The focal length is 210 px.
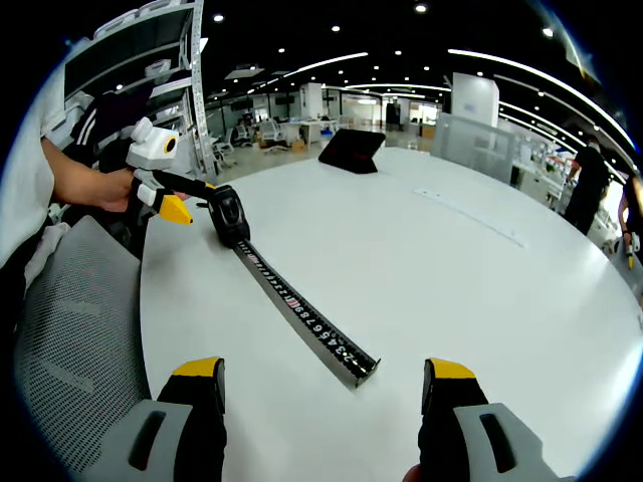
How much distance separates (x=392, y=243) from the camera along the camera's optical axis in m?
0.306

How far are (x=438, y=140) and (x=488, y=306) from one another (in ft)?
3.720

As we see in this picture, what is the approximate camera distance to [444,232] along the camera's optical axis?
0.331 m

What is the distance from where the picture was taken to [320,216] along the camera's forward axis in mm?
374

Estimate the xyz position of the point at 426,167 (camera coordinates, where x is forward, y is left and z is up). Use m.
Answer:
(0.686, -0.384, 0.335)

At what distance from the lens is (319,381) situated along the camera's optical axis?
15.4cm

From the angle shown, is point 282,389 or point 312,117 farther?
point 312,117

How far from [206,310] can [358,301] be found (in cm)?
17.2

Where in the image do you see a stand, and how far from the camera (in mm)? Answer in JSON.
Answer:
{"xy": [352, 148], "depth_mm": 614}

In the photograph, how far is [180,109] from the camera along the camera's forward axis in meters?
1.272

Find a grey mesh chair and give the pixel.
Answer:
[71,332]

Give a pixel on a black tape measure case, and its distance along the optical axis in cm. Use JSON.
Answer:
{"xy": [229, 215], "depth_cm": 28.3}

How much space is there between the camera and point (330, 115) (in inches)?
192.74

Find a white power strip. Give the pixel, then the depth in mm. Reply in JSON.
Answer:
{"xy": [471, 215], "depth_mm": 388}

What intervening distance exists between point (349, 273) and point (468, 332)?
6.27 inches

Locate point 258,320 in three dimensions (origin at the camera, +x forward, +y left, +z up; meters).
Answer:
(0.203, 0.067, -0.066)

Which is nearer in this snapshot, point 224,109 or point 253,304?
point 253,304

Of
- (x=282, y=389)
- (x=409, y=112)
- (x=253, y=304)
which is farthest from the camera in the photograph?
(x=409, y=112)

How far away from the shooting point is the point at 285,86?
4603mm

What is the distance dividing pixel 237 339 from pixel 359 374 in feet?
0.389

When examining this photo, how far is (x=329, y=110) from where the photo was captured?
4895mm
